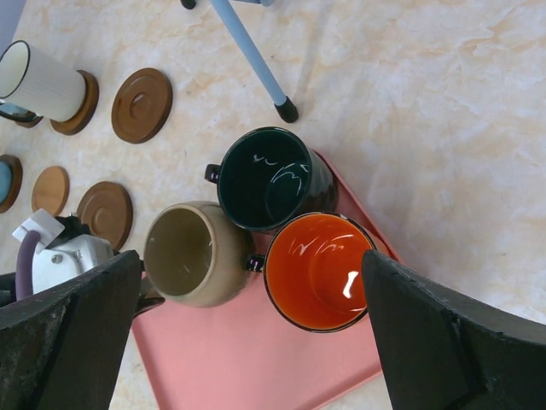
The orange cup near column 309, row 265 is the destination. Which way should the beige cup near column 198, row 247 be pushed: left or right? Answer in JSON.
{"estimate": "right"}
How should the dark green cup near column 274, row 178 be displaced, using the camera's left/right, up/down and forward/back directions, so that it sits where the beige cup near column 198, row 247 is? In inches, please. Round it. Count right and down and forward as positive. Answer in JSON.
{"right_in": -3, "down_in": 3, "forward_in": 0}
With respect to the picture, does the dark green cup near column 274, row 178 head down or up to reach the orange cup near column 309, row 265? Answer in JSON.
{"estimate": "down"}
